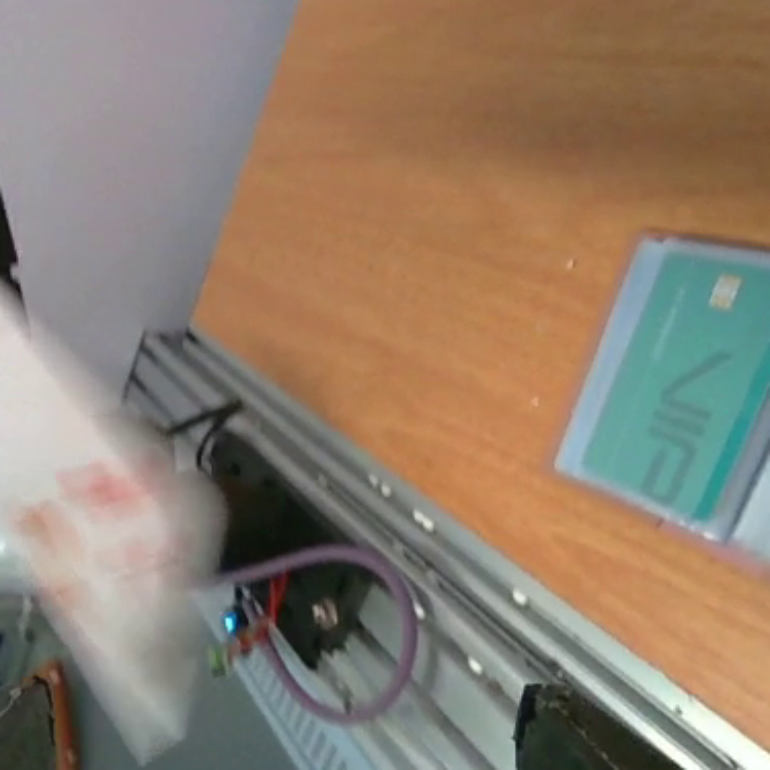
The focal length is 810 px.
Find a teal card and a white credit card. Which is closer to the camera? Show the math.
Teal card: pixel (717, 325), depth ≈ 27.3 cm
White credit card: pixel (113, 534), depth ≈ 10.0 cm
Comparison: 10.0 < 27.3
Closer: white credit card
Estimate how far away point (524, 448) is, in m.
0.35
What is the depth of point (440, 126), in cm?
44.2
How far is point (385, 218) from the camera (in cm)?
47.0
